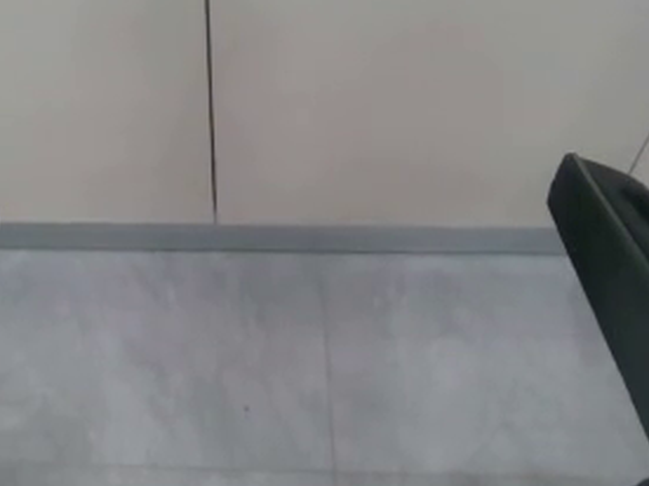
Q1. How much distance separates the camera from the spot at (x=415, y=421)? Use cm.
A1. I'd say 85.2 centimetres.

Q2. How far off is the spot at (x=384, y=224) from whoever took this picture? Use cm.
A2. The depth is 86.2 centimetres.

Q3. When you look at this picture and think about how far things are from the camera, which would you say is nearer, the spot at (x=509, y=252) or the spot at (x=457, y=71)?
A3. The nearer one is the spot at (x=457, y=71).

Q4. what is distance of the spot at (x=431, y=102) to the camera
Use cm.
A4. About 72.7 centimetres.

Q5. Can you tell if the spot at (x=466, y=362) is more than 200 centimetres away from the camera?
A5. Nope.

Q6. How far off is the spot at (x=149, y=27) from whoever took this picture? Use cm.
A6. I'd say 63.3 centimetres.

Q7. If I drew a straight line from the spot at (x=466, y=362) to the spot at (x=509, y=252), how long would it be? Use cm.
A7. Roughly 17.8 centimetres.

